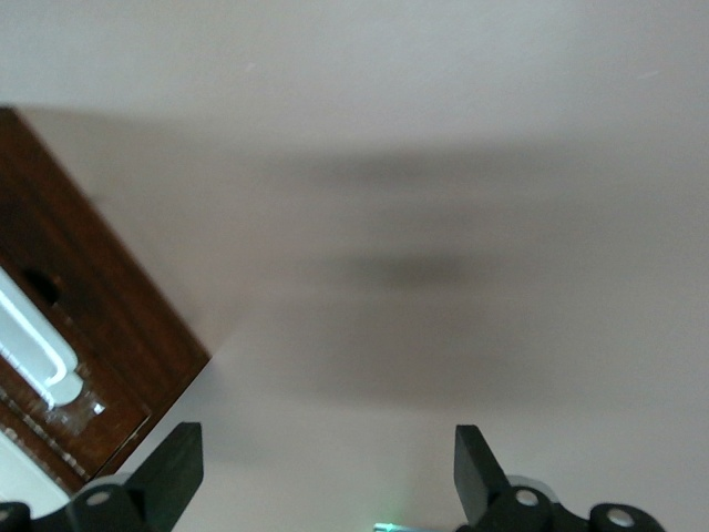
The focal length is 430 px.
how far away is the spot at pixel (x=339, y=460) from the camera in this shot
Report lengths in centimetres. The spot at pixel (x=339, y=460) appears at a camera distance of 61 cm.
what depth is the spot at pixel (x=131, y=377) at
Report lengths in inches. Relative to the camera, the spot at pixel (x=131, y=377) sits at a depth of 18 in.
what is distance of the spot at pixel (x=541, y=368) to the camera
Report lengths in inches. The range from the camera to the spot at pixel (x=541, y=368) is 19 in.
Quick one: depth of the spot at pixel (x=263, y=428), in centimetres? The spot at pixel (x=263, y=428) lies at roughly 61 cm from the camera.
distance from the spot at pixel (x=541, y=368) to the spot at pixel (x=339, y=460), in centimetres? The estimated distance from the spot at pixel (x=339, y=460) to the spot at pixel (x=541, y=368) is 31 cm.
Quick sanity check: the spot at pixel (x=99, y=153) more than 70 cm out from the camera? No.
